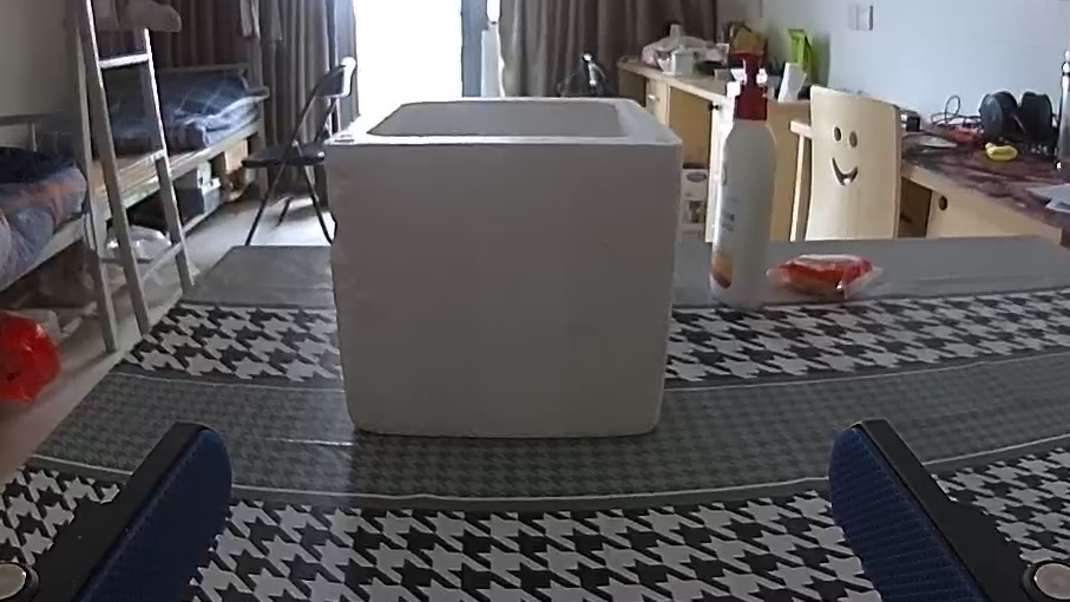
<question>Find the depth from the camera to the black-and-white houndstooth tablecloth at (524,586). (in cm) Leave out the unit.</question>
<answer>26.8</answer>
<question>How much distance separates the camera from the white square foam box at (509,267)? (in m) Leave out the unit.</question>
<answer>0.350</answer>
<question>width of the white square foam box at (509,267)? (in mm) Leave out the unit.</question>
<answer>168</answer>
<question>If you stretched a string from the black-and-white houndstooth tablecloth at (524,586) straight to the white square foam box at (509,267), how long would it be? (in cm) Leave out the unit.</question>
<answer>15.0</answer>
